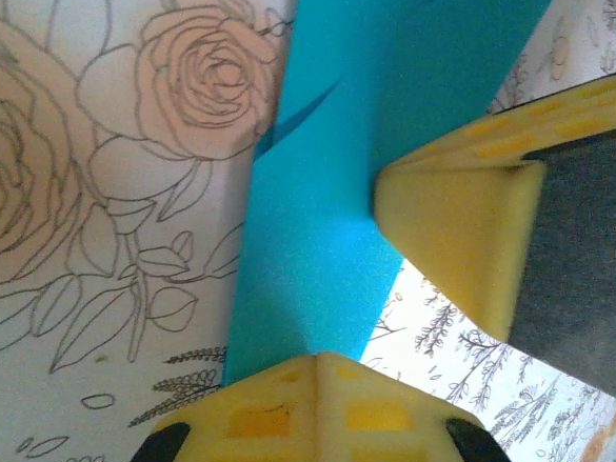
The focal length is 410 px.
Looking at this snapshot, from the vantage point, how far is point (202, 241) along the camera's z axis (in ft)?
0.26

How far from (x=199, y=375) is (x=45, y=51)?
0.06 meters

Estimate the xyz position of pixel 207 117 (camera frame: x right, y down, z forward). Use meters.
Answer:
(-0.018, -0.020, 0.073)

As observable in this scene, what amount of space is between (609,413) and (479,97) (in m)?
0.28

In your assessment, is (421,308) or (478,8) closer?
(478,8)

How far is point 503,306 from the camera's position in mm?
72

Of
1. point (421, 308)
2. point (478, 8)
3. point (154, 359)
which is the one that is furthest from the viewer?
point (421, 308)

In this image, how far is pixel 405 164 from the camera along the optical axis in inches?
3.54

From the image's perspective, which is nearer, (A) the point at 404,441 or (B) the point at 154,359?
(A) the point at 404,441

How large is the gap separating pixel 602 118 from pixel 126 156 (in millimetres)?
81

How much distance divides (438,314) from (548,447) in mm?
155

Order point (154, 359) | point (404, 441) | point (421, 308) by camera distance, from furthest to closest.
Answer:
point (421, 308), point (154, 359), point (404, 441)

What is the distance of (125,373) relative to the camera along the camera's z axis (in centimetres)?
7.6

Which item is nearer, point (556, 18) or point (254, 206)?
point (254, 206)

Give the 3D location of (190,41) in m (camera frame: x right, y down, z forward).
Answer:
(-0.020, -0.032, 0.068)

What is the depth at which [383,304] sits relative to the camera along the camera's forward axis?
0.11 meters

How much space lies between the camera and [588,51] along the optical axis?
142 mm

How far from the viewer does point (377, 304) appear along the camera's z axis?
10.9 cm

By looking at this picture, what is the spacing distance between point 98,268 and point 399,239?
60 millimetres

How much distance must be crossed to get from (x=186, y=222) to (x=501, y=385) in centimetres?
15.3

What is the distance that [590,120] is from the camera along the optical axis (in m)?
0.07

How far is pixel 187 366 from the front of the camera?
0.08 metres

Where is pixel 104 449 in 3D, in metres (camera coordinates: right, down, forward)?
(-0.039, 0.042, 0.078)
